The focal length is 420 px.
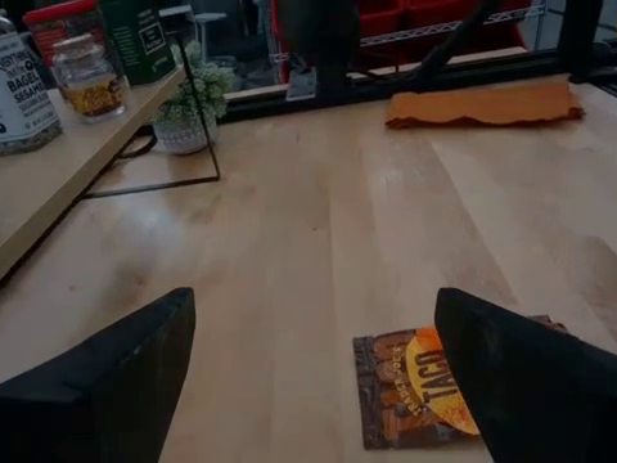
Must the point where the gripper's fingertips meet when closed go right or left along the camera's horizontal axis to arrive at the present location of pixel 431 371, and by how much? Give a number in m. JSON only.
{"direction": "right", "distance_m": 0.072}

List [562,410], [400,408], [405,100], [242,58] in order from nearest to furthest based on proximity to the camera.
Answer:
[562,410] → [400,408] → [405,100] → [242,58]

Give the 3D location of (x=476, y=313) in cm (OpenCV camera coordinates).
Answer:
(3.6, 1.8, 9.2)

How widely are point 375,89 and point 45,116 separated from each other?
1.691 feet

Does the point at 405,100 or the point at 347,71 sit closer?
the point at 405,100

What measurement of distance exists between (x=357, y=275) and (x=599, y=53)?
0.583 m

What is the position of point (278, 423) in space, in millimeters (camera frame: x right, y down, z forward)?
(-19, 117, 250)

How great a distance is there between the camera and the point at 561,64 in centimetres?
65.6

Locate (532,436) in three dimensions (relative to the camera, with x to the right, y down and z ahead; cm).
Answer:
(4.0, 3.7, 7.6)

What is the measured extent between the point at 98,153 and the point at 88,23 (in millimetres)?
193

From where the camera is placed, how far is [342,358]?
0.283 metres

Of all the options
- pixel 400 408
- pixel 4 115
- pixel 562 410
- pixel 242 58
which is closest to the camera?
pixel 562 410

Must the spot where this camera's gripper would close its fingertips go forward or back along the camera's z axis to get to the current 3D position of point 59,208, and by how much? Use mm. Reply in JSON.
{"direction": "forward", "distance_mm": 118}

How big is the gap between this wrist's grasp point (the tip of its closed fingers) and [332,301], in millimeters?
222

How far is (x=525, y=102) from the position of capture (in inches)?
22.38

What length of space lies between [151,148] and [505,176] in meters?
0.521

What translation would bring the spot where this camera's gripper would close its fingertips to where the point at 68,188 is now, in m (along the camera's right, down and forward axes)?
(-0.145, -0.046, 0.127)

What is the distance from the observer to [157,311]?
0.087 meters

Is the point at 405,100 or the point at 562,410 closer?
the point at 562,410

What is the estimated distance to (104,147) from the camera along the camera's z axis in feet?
0.914

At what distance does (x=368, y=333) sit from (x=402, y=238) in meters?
0.115

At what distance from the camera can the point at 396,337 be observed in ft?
0.945

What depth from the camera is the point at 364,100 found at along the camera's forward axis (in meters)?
0.693

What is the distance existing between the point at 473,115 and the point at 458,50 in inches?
6.19

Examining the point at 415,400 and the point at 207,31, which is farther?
the point at 207,31

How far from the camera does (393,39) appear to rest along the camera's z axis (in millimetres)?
1932

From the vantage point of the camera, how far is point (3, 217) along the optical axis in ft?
0.677
